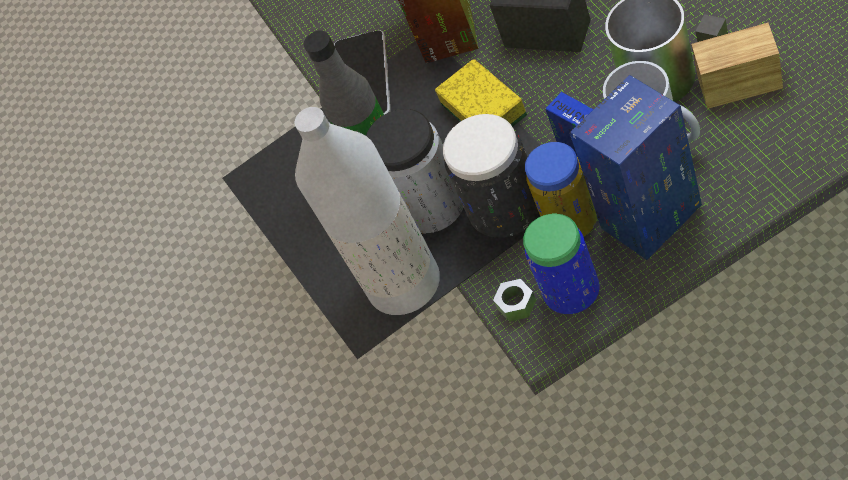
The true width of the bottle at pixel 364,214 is 8 cm.
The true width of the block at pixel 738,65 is 9 cm.
